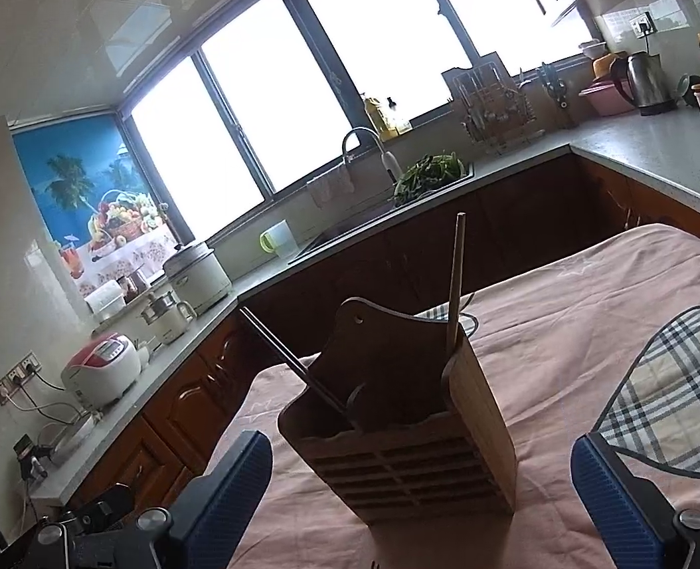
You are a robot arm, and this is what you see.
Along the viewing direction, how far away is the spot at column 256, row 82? 2114 mm.
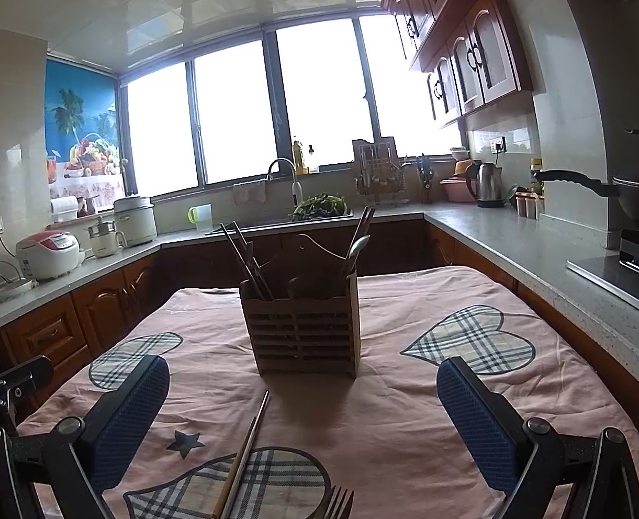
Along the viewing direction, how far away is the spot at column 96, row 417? 64 mm.
